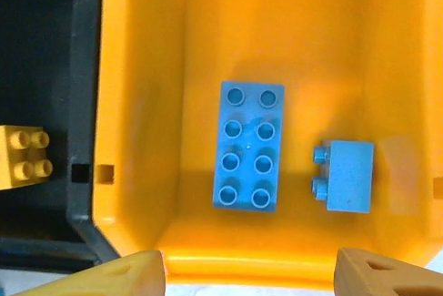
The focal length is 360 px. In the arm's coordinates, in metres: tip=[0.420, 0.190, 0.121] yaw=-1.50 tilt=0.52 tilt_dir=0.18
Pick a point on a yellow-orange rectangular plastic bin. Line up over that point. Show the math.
Yellow-orange rectangular plastic bin: at (409, 53)
Going straight down, the gripper lands at: (257, 216)
Offset right in the image ~ 0.058 m
Offset up in the image ~ 0.066 m
Image right, in the arm's axes = (cos(yaw), sin(yaw)) = (cos(-1.50), sin(-1.50)) = (0.071, -0.997)
Image up, in the arm's axes = (-sin(yaw), cos(yaw)) = (0.997, 0.071)
Move = offset right * image right + offset up * image up = 0.058 * (0.071, -0.997) + 0.066 * (0.997, 0.071) = (0.070, -0.053) m
New position = tip + move = (0.420, 0.190) + (0.070, -0.053) = (0.490, 0.137) m
Length of the move = sqrt(0.070**2 + (-0.053)**2) = 0.088 m
Lined up already (within 0.02 m)? 0.088 >= 0.02, so no
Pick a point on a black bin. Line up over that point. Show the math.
Black bin: at (37, 33)
Going straight down, the gripper lands at: (257, 216)
Offset right in the image ~ -0.129 m
Offset up in the image ~ 0.103 m
Image right, in the arm's axes = (cos(yaw), sin(yaw)) = (cos(-1.50), sin(-1.50)) = (0.071, -0.997)
Image up, in the arm's axes = (-sin(yaw), cos(yaw)) = (0.997, 0.071)
Move = offset right * image right + offset up * image up = -0.129 * (0.071, -0.997) + 0.103 * (0.997, 0.071) = (0.094, 0.136) m
New position = tip + move = (0.420, 0.190) + (0.094, 0.136) = (0.514, 0.326) m
Length of the move = sqrt(0.094**2 + 0.136**2) = 0.165 m
Lined up already (within 0.02 m)? 0.165 >= 0.02, so no
